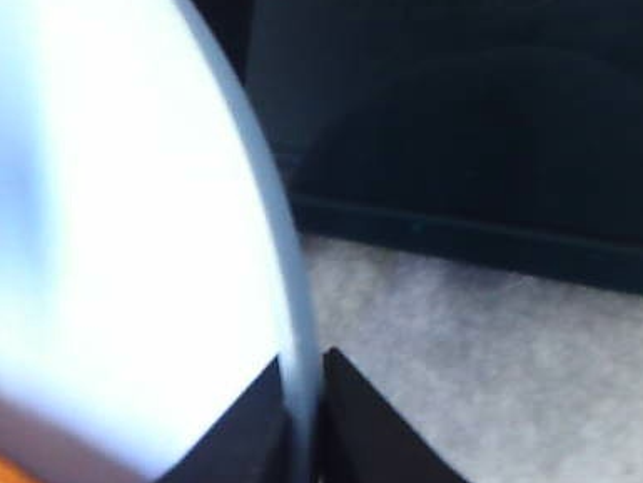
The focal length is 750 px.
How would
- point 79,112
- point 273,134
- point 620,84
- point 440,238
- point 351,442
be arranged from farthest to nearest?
point 273,134
point 440,238
point 620,84
point 79,112
point 351,442

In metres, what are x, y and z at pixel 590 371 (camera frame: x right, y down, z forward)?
(0.064, 0.031, 0.185)

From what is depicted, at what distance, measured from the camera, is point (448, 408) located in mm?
210

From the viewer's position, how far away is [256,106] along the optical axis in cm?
24.8

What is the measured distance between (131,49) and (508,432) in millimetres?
134

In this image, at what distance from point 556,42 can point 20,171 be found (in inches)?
5.13

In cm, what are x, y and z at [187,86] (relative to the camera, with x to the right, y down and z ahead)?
(-2.3, -2.7, 12.9)

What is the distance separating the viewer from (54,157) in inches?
6.27

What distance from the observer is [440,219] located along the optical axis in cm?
20.4

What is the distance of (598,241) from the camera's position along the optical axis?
178 mm

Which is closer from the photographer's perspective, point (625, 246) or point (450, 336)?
point (625, 246)

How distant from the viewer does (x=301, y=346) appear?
9.9 cm

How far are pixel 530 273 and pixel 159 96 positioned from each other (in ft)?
0.338

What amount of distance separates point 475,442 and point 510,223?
0.196 ft

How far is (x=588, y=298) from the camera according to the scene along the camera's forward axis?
184 mm

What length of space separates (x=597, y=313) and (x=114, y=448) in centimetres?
11.5

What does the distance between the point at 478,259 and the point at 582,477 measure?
5.7 centimetres

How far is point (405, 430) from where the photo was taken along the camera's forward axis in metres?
0.093

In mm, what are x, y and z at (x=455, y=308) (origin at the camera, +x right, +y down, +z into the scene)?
(36, 18, 207)

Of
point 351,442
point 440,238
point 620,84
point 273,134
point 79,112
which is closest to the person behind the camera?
point 351,442

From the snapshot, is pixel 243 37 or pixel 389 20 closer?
pixel 389 20

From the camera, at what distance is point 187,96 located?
130mm

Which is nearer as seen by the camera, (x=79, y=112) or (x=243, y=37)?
(x=79, y=112)
